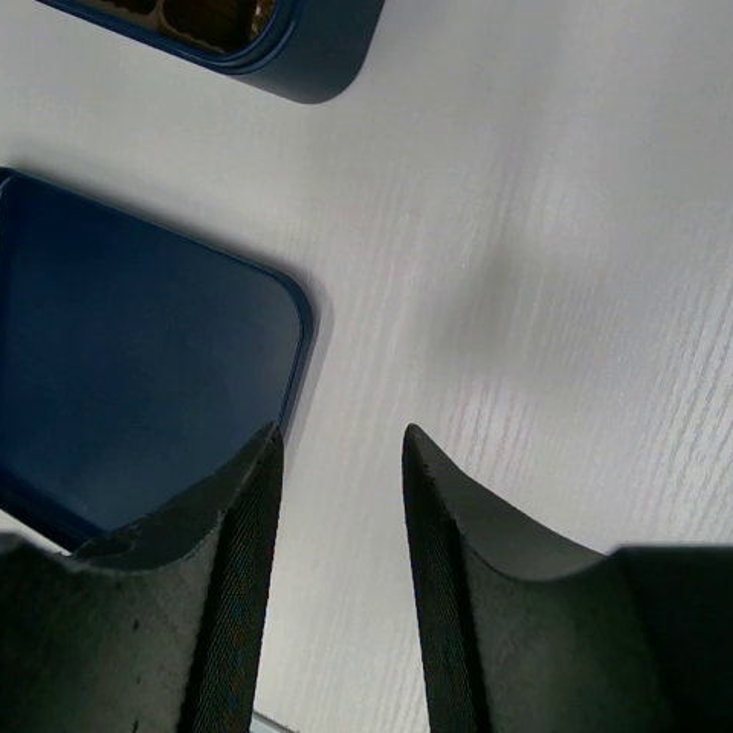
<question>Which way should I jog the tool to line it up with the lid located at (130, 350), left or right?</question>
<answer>left</answer>
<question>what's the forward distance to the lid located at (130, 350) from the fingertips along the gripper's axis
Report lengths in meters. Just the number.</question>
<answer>0.105</answer>
